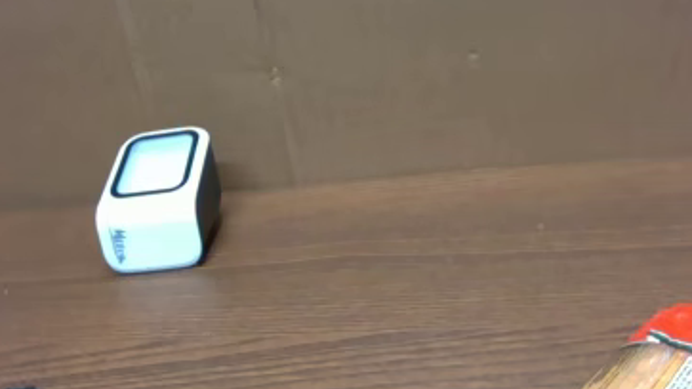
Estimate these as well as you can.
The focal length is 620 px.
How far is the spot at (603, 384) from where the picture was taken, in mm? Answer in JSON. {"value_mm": 271}
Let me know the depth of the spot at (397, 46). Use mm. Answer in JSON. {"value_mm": 586}
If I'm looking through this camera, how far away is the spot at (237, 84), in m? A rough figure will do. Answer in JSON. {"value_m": 0.63}
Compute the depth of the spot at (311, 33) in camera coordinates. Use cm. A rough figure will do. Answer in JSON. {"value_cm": 59}
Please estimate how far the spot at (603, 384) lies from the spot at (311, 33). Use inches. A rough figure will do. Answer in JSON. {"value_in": 17}
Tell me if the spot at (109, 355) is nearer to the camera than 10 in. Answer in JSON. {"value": false}
